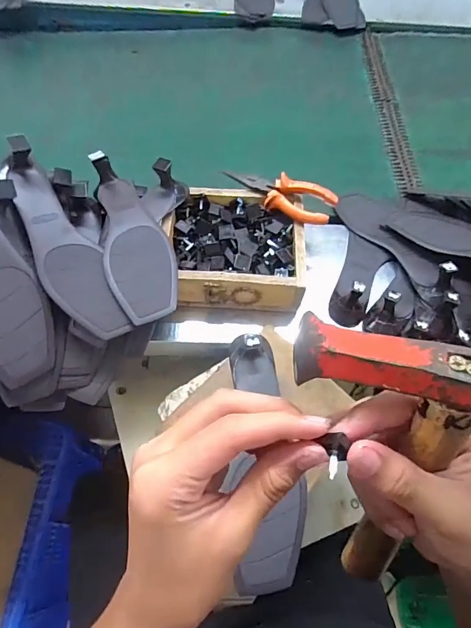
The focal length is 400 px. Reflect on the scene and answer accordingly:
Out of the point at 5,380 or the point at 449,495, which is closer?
the point at 449,495

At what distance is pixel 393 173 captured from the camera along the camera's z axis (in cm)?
68.2

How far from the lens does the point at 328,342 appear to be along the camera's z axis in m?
0.19

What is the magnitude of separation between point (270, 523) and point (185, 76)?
2.683 feet

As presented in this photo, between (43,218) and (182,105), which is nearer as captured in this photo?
(43,218)

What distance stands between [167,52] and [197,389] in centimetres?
76.5

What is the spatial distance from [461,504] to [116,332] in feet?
1.12

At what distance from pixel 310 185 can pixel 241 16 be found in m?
0.60

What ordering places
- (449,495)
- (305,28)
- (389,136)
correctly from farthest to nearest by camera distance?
(305,28) → (389,136) → (449,495)

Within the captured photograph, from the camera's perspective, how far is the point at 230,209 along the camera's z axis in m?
0.54

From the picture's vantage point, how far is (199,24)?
33.69 inches

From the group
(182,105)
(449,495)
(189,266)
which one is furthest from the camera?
(182,105)

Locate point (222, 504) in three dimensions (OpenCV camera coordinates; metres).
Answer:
(-0.006, 0.090, 0.190)

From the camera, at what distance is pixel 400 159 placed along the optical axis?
0.70 metres

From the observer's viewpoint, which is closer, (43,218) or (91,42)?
(43,218)

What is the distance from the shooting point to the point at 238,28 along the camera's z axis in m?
0.86

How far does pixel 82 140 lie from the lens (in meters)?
0.79

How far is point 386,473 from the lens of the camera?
18.9 centimetres

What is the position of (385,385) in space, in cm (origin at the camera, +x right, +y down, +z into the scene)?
(6.8, 3.3, 18.3)

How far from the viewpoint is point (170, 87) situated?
81.1cm

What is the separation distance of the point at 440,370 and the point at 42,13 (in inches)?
43.50

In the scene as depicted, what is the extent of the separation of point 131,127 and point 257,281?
0.52 m

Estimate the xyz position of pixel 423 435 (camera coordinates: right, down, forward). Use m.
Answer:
(0.092, 0.059, 0.195)
